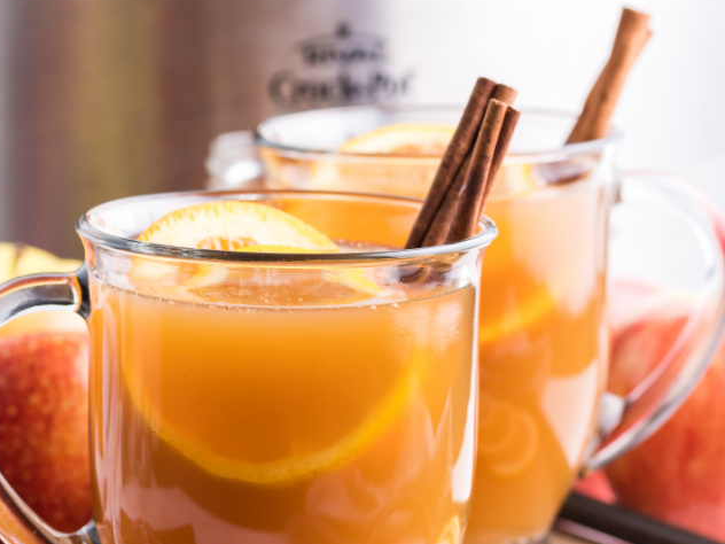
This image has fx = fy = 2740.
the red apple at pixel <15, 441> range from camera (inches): 27.3
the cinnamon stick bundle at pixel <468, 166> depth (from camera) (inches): 23.8
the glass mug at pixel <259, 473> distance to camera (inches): 22.6
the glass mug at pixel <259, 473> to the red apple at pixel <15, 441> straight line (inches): 5.3
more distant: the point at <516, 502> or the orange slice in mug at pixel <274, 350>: point at <516, 502>
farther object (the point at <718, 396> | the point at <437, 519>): point at <718, 396>
